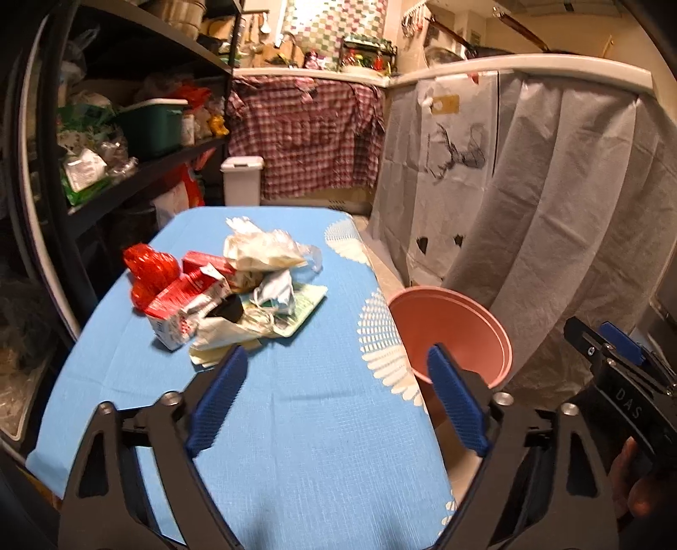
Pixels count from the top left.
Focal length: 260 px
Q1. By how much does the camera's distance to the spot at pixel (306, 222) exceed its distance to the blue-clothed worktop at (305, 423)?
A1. Around 0.393 meters deeper.

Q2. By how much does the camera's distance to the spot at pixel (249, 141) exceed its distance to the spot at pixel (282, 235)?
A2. Around 0.780 meters deeper.

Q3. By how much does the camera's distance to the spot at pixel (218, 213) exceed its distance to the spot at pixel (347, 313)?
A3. Around 0.243 meters deeper.

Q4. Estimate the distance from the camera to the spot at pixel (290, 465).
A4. It's about 0.185 meters away.

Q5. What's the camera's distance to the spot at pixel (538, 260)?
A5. Around 0.392 meters.

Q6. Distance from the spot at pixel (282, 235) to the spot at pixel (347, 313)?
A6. ~0.152 meters

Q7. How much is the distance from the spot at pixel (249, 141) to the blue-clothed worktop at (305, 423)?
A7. They're about 1.334 meters apart.

